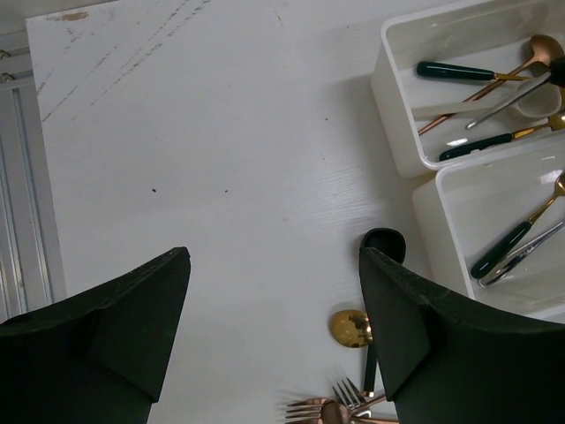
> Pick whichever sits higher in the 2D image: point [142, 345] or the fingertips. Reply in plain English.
In the 2D image, the fingertips appear higher than point [142, 345].
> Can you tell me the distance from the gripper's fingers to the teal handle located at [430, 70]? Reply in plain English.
34.0 cm from the fingertips.
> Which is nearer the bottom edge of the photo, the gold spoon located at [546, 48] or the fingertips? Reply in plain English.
The fingertips are closer to the bottom edge than the gold spoon located at [546, 48].
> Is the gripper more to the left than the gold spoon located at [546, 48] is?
Yep
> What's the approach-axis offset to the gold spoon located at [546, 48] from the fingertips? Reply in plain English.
30.5 cm ahead.
